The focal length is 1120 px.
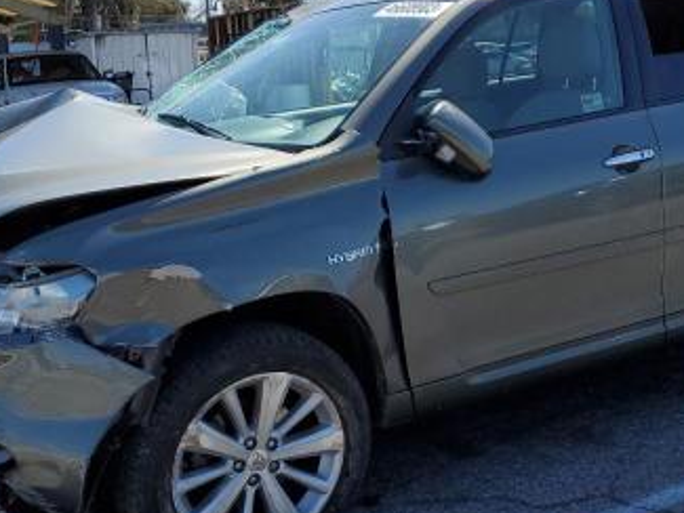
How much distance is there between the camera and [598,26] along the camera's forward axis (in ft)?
14.2

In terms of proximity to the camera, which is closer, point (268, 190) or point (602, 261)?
point (268, 190)

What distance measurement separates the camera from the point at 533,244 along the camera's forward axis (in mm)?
3947

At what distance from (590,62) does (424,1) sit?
69 cm

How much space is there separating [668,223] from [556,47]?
0.81 m

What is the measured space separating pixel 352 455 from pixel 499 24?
1657 mm

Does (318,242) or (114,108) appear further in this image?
(114,108)

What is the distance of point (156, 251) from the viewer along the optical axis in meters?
3.27

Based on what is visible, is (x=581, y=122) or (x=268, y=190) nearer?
(x=268, y=190)

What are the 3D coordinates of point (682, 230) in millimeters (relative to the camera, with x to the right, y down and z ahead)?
(1338, -104, 4357)

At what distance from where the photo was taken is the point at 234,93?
4417 millimetres

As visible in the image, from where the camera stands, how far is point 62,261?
10.4 ft

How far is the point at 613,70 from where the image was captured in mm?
4326

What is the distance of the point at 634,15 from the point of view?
4416mm

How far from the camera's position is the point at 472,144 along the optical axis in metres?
3.68

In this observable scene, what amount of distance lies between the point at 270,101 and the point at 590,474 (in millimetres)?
1837

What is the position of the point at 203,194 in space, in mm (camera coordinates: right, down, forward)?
(-418, -187, 3393)

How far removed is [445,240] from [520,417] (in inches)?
51.7

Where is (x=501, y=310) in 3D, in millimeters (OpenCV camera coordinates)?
(564, 189, 3923)

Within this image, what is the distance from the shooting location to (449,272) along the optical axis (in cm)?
378

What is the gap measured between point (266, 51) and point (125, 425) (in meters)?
1.94
